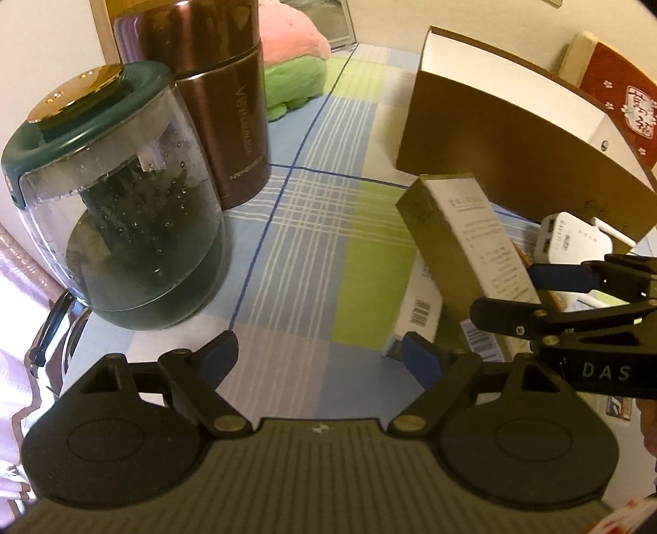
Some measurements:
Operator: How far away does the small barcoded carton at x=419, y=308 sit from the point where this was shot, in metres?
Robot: It's about 0.185 m away.
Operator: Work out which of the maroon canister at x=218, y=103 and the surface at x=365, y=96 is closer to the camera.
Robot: I'd say the maroon canister at x=218, y=103.
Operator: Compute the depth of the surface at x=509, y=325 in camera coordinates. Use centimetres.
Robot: 12.8 cm.
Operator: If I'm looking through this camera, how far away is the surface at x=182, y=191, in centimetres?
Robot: About 14.1 cm from the camera.
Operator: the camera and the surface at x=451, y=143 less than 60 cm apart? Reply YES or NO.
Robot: YES
